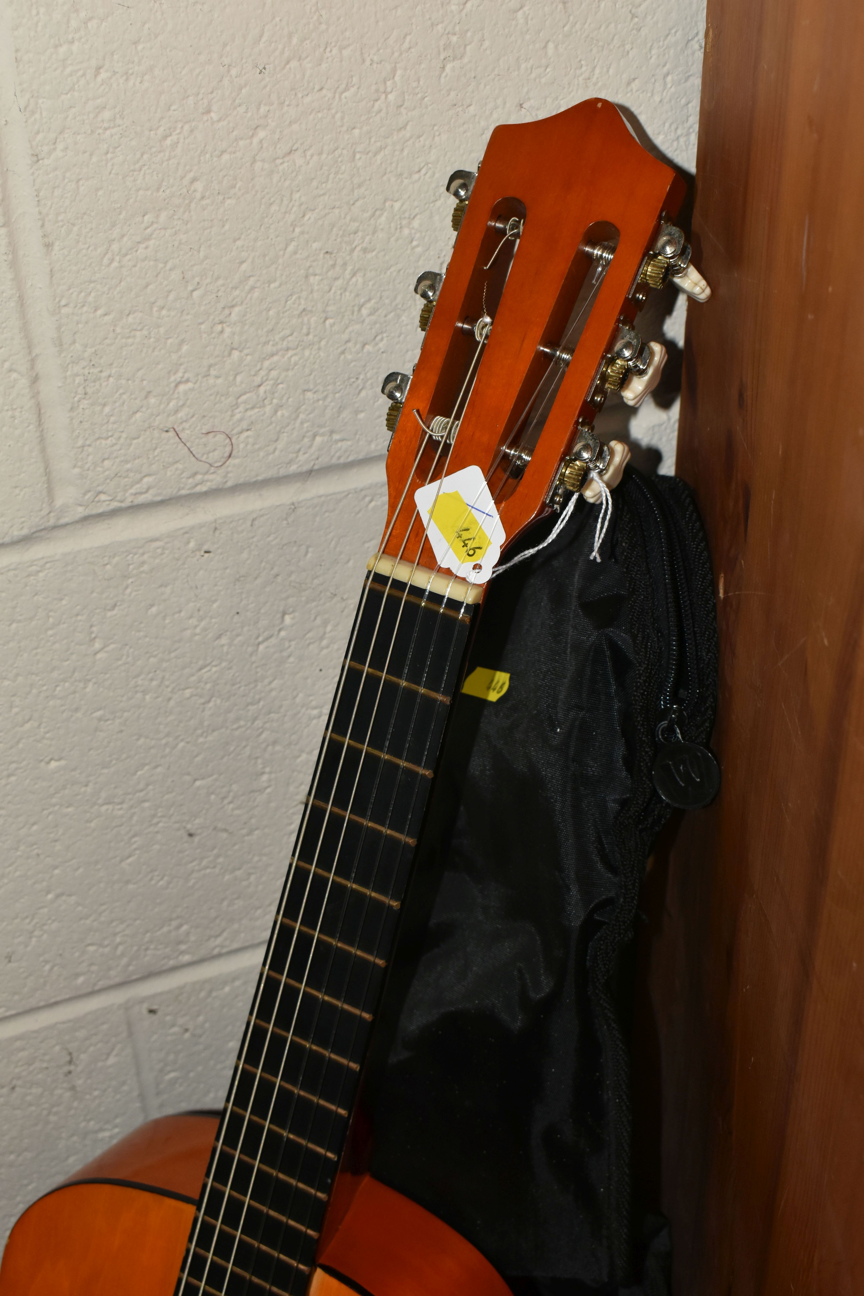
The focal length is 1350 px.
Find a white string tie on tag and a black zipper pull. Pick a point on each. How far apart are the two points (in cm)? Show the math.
White string tie on tag: pixel (564, 522), depth ~ 58.3 cm
Black zipper pull: pixel (683, 766), depth ~ 61.7 cm
Difference across the image ~ 12.3 cm
Depth difference = 61.7 - 58.3 = 3.4 cm
Total distance = sqrt(difference across the image**2 + depth difference**2) = sqrt(12.3**2 + 3.4**2) = 12.8 cm
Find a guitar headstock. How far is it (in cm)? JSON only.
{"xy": [527, 336], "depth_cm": 54.3}
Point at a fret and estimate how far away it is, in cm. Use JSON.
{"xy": [390, 715], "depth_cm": 58.5}
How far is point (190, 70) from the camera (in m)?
0.574
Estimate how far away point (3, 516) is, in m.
0.634
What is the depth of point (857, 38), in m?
0.457
